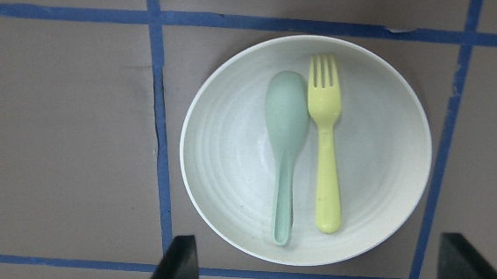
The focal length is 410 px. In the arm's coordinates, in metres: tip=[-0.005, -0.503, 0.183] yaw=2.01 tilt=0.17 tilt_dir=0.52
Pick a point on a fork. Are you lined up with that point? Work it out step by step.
Fork: at (324, 91)
Where the gripper would land: (303, 111)
Error right in the image ~ 0.016 m
Error up in the image ~ 0.016 m
Image right, in the arm's axes = (cos(yaw), sin(yaw)) = (cos(2.01), sin(2.01)) = (-0.425, 0.905)
Image up, in the arm's axes = (-sin(yaw), cos(yaw)) = (-0.905, -0.425)
Move = error right * image right + error up * image up = 0.016 * (-0.425, 0.905) + 0.016 * (-0.905, -0.425) = (-0.021, 0.008) m
New position = tip + move = (-0.005, -0.503) + (-0.021, 0.008) = (-0.026, -0.495) m
Length of the move = sqrt((-0.021)**2 + 0.008**2) = 0.022 m
Lined up (within 0.02 m)? 0.022 >= 0.02, so no
